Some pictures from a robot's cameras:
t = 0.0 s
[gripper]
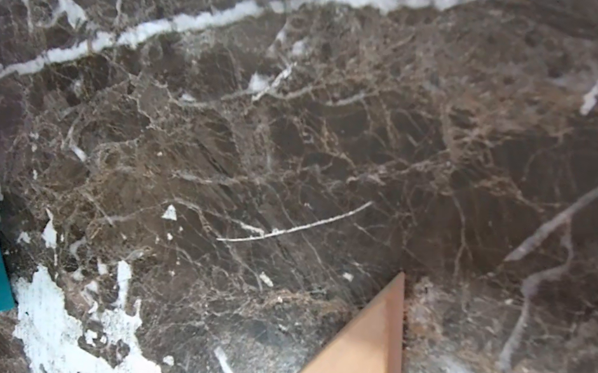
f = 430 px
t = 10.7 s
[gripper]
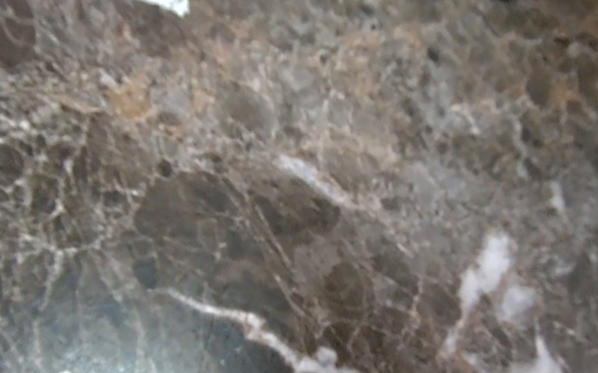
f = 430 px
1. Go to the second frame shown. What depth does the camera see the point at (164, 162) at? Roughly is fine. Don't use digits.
ninety-five millimetres
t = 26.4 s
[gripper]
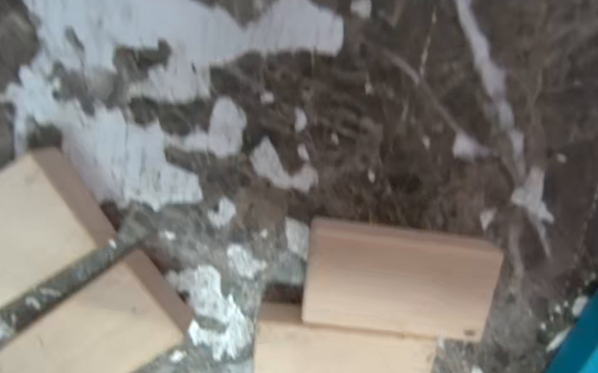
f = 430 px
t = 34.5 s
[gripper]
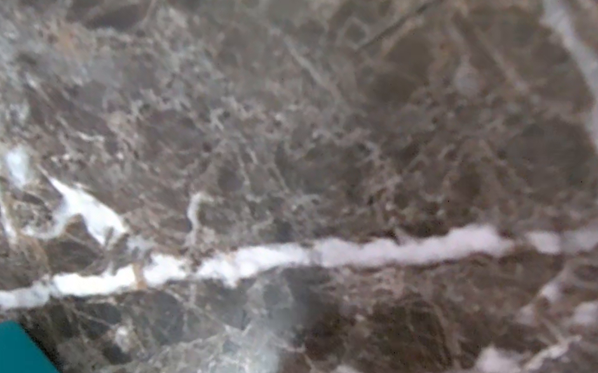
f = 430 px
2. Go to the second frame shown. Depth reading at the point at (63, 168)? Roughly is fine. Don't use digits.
ninety-six millimetres
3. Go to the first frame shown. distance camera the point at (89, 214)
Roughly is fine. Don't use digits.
two hundred six millimetres
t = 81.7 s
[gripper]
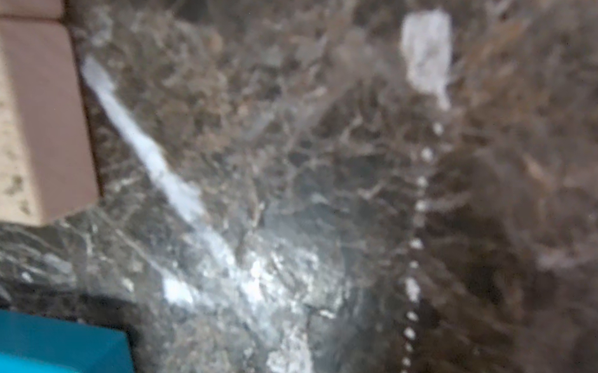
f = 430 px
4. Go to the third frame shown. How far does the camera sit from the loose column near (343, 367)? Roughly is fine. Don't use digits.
one hundred thirty-five millimetres
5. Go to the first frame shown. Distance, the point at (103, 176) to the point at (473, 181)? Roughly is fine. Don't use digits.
one hundred fifty-eight millimetres
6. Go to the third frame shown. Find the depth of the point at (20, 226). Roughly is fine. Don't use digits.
one hundred twenty-eight millimetres
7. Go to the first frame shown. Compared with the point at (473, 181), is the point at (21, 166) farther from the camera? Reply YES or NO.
YES
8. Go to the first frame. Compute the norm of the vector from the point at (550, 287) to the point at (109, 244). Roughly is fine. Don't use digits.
one hundred eighty-four millimetres
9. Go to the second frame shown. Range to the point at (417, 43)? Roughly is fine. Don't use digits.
ninety-two millimetres
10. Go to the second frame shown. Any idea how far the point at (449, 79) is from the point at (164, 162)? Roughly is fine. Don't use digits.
sixty-two millimetres
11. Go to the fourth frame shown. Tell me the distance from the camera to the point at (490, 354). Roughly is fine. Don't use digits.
eighty-four millimetres
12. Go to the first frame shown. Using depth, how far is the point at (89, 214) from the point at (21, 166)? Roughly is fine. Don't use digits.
forty-six millimetres
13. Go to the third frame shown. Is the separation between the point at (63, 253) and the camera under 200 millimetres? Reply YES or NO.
YES
